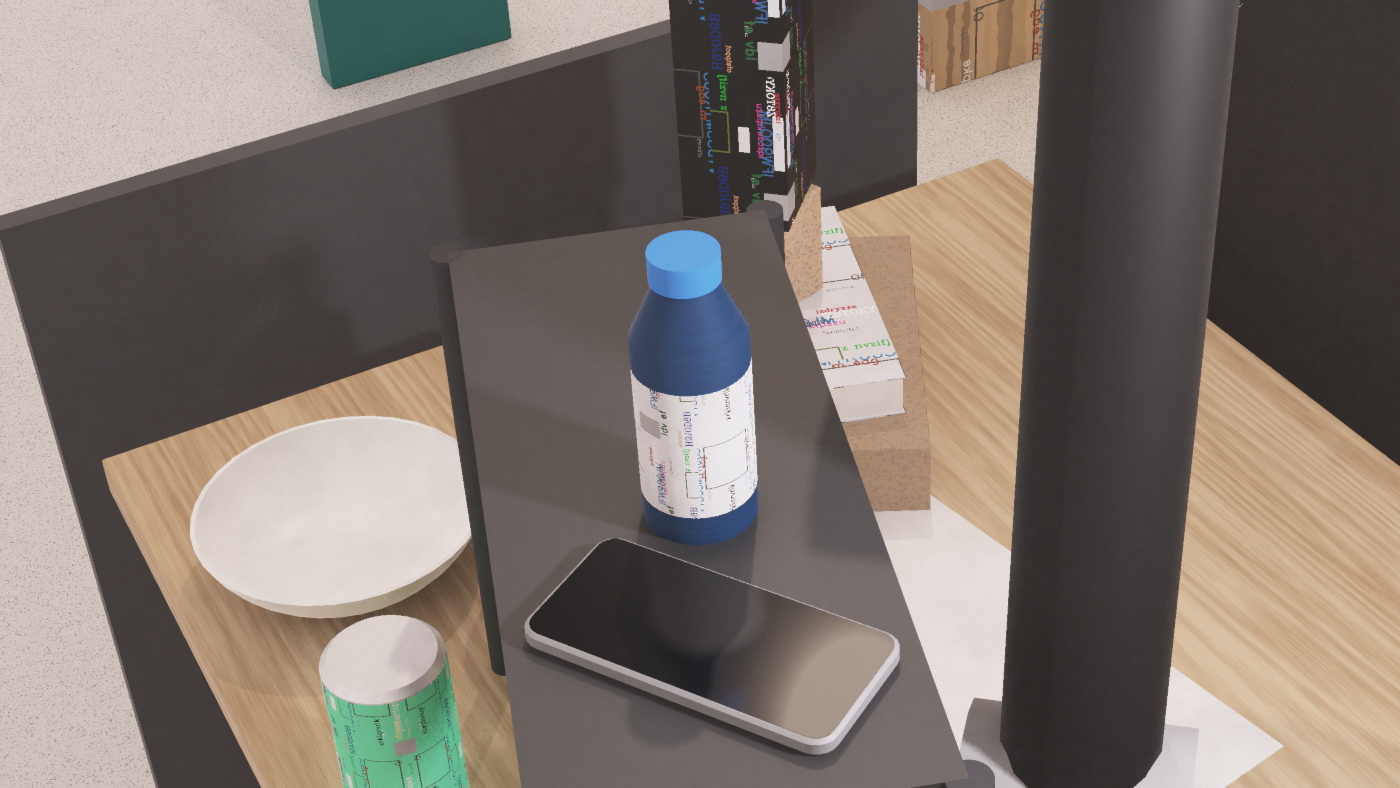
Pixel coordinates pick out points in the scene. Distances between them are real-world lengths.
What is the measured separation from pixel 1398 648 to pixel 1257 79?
1.413 feet

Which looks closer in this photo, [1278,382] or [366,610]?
[366,610]

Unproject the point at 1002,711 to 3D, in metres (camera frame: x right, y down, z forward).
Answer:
(0.134, 0.141, 0.990)

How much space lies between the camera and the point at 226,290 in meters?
1.634

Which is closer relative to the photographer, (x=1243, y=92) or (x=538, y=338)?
(x=538, y=338)

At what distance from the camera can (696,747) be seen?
852 millimetres

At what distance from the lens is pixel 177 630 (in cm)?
177.6

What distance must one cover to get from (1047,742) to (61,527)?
6.069 ft

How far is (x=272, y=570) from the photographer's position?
138.7cm

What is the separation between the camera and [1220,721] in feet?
4.092

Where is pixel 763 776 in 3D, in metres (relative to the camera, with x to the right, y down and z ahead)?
(0.024, 0.144, 0.839)

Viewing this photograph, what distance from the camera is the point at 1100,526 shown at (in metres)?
0.907

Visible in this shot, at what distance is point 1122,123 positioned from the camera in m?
0.826

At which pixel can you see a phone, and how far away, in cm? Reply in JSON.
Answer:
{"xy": [715, 644], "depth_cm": 88.6}

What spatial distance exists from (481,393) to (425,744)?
21.7 cm

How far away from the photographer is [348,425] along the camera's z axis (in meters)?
1.441

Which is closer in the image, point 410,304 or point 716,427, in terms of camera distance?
point 716,427

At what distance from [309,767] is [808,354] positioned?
0.410 m

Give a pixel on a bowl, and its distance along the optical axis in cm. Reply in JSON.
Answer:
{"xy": [334, 516], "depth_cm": 142.7}
